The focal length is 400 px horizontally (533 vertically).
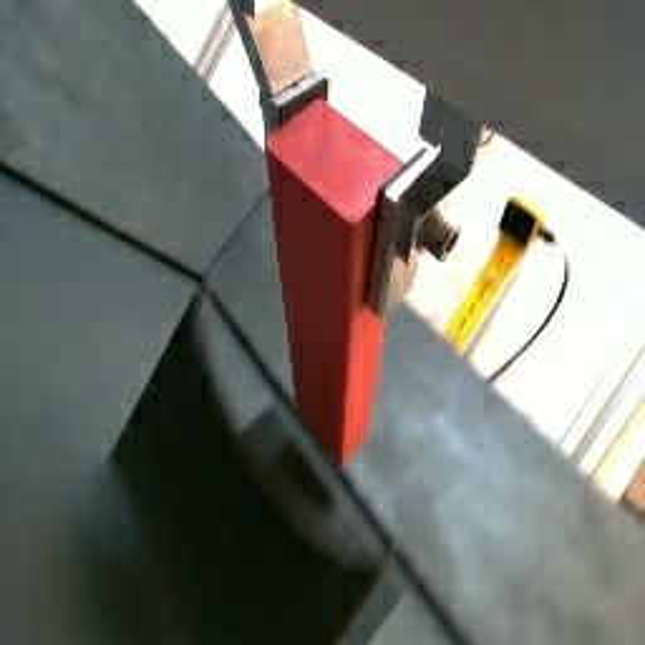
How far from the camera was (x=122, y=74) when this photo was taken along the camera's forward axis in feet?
1.368

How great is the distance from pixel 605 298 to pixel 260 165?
0.502 m

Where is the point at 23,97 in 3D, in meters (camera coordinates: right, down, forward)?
(-0.249, -0.147, 0.334)

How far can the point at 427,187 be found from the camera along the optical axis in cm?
10.5

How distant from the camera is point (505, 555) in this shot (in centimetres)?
33.5

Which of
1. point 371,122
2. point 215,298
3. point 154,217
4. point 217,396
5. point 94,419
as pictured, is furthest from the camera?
point 371,122

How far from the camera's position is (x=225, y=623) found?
0.144 meters

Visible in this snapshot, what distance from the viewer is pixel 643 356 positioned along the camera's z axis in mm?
434

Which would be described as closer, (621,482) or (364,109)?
(621,482)

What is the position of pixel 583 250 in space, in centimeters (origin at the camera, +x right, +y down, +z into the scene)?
(35.7, -7.5, 52.1)

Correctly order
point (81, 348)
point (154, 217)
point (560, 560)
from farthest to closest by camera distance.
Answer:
point (154, 217) > point (560, 560) > point (81, 348)

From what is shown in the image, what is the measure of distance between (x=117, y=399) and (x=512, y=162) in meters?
0.610

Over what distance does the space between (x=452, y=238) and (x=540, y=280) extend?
516 millimetres

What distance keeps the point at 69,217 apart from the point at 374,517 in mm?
342

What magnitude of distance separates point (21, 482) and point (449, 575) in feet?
0.998

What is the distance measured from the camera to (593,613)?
31.6 centimetres

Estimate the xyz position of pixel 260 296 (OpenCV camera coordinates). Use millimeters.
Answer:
(-68, -28, 494)

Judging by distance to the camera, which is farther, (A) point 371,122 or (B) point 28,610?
(A) point 371,122

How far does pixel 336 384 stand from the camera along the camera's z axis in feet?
0.565

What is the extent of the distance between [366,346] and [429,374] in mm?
308

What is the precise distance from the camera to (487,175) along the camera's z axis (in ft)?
2.042

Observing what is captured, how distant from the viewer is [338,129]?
0.124 meters

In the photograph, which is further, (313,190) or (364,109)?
(364,109)
